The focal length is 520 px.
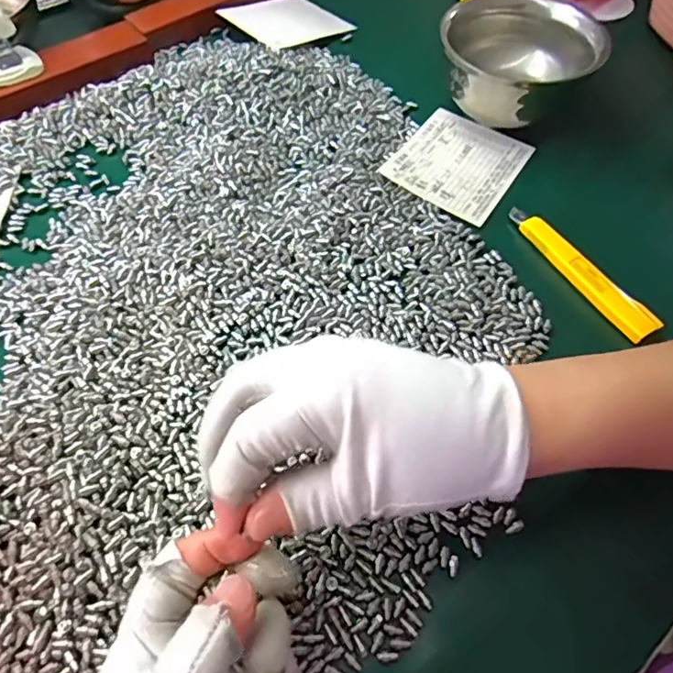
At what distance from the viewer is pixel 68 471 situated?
27.5 cm

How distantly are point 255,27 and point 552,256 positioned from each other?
0.352 m

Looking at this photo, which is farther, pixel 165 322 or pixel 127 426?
pixel 165 322

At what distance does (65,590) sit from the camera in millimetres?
249

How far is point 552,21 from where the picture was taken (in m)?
0.428

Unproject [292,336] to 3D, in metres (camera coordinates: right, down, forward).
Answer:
(-0.028, 0.000, 0.335)

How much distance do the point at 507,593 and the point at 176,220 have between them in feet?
1.034

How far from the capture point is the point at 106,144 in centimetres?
43.2

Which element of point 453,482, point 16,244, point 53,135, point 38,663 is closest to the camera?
point 453,482

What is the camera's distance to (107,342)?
0.326m

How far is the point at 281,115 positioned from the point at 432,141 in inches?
4.99

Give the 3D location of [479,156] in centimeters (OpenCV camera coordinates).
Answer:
(11.6, -14.5, 42.3)

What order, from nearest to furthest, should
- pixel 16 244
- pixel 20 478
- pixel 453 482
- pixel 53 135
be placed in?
pixel 453 482 < pixel 20 478 < pixel 16 244 < pixel 53 135

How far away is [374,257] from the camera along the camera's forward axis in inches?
14.49

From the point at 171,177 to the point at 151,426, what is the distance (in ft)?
0.667

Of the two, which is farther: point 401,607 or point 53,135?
point 53,135

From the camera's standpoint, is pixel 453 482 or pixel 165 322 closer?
pixel 453 482

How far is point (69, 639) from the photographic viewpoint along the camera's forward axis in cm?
24.1

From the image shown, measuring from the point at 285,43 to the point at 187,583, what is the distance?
464 mm

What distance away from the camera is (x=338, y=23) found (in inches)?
20.53

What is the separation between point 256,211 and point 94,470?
0.210 meters

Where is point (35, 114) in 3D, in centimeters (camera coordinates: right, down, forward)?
(-25.1, -18.6, 43.6)

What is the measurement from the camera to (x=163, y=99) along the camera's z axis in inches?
17.42
